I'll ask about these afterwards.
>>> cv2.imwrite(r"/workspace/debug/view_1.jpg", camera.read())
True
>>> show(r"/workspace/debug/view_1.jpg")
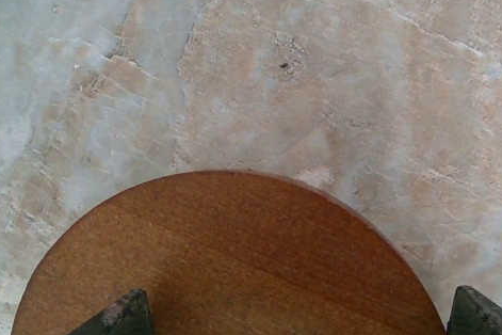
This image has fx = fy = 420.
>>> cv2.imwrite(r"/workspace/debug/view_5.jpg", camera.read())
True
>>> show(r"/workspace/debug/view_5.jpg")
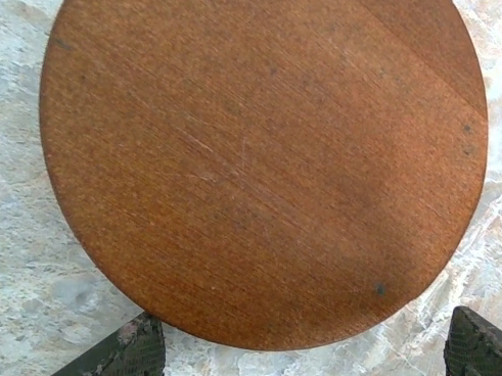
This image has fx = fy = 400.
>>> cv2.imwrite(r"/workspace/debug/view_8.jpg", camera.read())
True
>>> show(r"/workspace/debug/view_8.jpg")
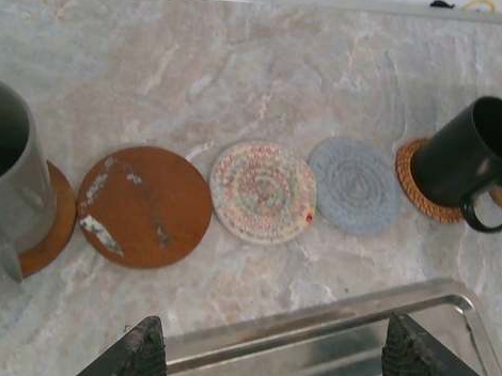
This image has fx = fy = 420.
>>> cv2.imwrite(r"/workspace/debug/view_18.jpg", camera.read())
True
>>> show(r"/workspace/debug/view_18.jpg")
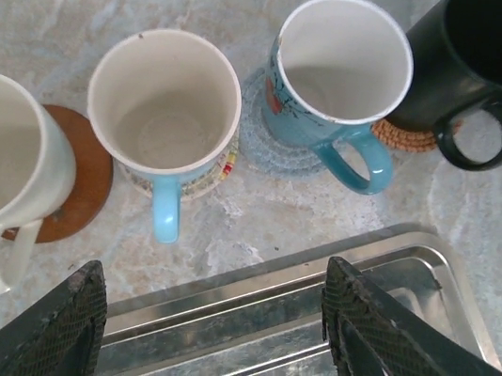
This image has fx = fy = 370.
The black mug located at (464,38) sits 0.30 m from the gripper's fingertips.
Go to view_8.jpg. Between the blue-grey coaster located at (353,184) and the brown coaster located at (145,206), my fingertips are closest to the brown coaster.
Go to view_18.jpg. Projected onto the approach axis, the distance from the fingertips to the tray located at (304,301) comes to 0.13 m.
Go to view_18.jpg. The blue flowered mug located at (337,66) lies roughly 0.22 m from the fingertips.
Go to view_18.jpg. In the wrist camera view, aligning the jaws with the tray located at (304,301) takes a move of 0.07 m right and 0.16 m down.
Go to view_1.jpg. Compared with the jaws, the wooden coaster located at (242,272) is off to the left.
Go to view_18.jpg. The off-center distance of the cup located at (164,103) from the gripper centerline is 0.04 m left.
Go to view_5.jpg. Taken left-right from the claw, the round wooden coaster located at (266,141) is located 0.01 m left.
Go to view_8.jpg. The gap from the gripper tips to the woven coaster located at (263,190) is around 0.30 m.
